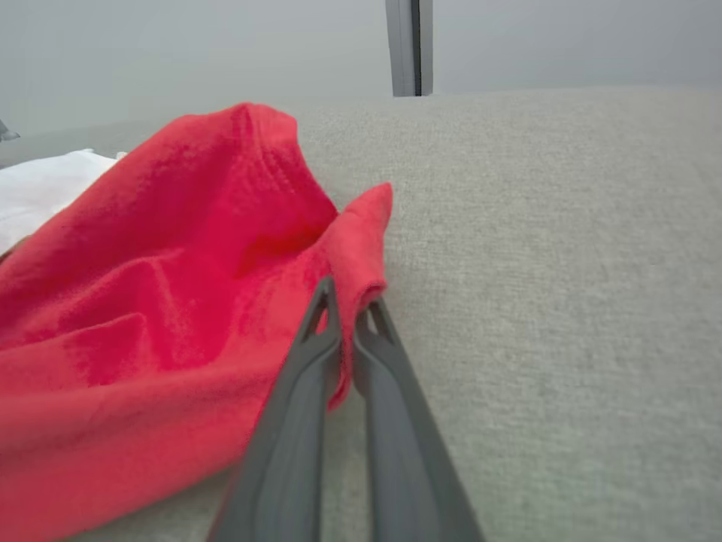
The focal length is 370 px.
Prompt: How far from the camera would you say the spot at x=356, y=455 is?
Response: 11.9 centimeters

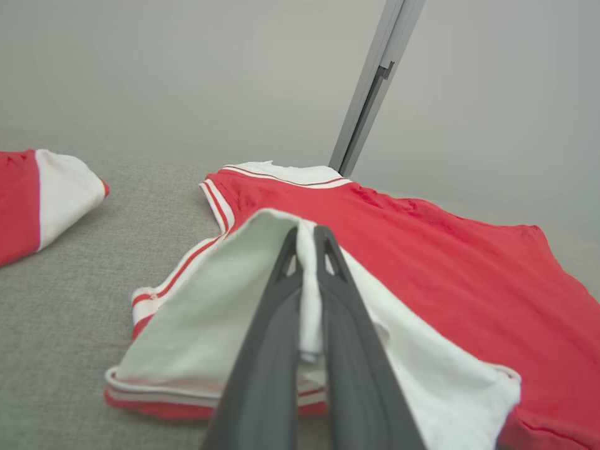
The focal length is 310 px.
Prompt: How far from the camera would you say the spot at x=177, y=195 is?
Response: 28.0 centimeters

